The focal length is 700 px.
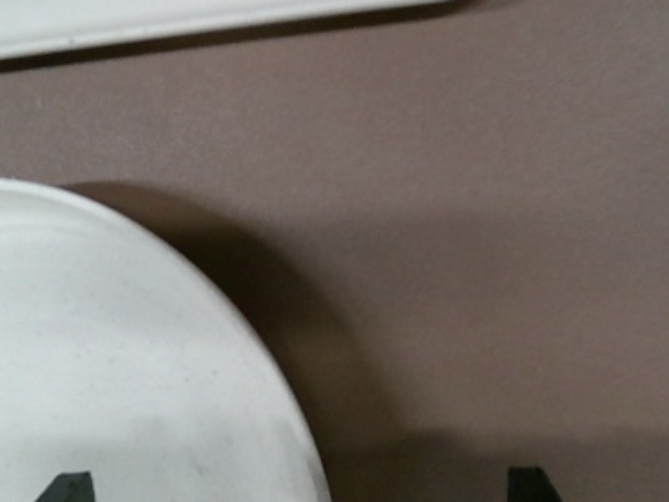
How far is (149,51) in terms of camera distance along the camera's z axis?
195 millimetres

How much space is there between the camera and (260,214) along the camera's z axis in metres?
0.191

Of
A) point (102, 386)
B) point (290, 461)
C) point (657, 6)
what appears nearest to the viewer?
point (657, 6)

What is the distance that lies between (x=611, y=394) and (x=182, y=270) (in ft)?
0.355

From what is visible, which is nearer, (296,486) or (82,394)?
(296,486)

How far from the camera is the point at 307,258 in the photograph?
7.42 inches

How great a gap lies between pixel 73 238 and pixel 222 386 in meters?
0.057

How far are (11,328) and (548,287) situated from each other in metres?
0.154

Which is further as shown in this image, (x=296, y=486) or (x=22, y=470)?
(x=22, y=470)

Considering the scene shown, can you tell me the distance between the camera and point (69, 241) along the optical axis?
0.632 ft

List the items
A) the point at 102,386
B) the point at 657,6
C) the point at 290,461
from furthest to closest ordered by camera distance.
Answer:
the point at 102,386 → the point at 290,461 → the point at 657,6

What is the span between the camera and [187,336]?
0.624ft

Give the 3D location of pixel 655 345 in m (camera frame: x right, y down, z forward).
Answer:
(0.076, 0.022, 0.165)

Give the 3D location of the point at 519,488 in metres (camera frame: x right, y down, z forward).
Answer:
(0.036, 0.046, 0.138)

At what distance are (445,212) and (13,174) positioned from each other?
131 millimetres

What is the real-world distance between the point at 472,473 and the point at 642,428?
0.143 ft

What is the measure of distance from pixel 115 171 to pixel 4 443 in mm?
91

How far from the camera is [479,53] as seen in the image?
6.70 inches

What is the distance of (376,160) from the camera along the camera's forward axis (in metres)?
0.180

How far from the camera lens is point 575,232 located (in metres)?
0.168

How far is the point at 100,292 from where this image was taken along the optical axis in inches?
7.76

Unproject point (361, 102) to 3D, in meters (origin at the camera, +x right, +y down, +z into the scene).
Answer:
(0.007, -0.038, 0.180)

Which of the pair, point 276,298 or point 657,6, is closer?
point 657,6
